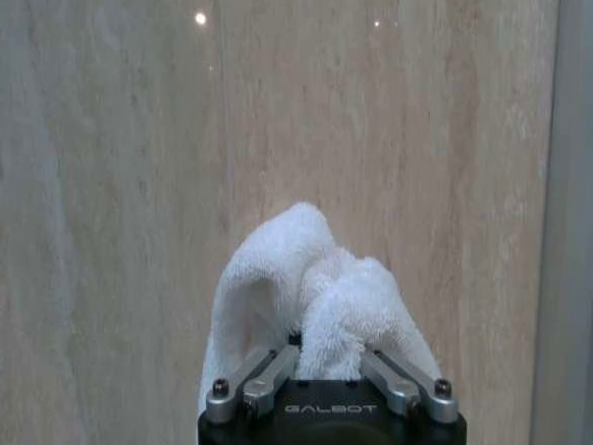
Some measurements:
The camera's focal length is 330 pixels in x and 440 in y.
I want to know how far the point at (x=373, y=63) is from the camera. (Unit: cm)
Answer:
22.5
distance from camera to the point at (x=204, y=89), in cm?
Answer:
21.0
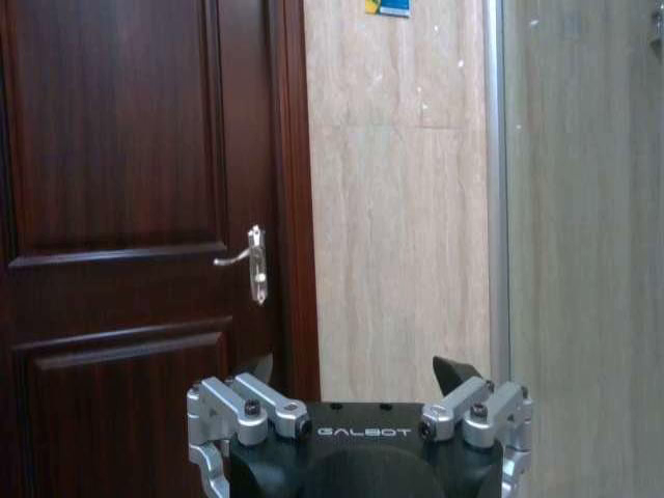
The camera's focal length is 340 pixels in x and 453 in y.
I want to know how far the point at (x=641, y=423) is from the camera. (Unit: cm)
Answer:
104.5
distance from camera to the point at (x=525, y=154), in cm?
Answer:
96.6
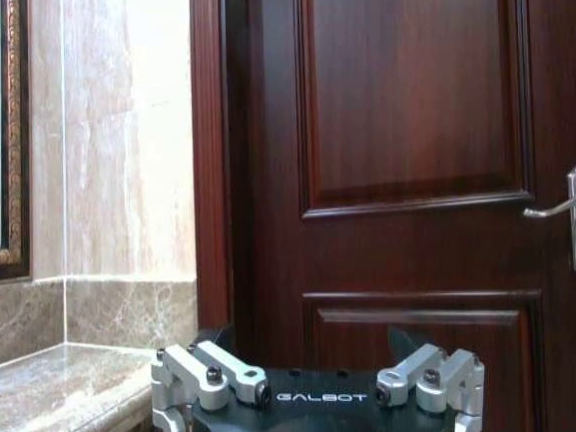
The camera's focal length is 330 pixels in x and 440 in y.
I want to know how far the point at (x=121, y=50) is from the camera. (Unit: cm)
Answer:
83.0
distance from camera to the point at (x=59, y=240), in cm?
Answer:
80.9
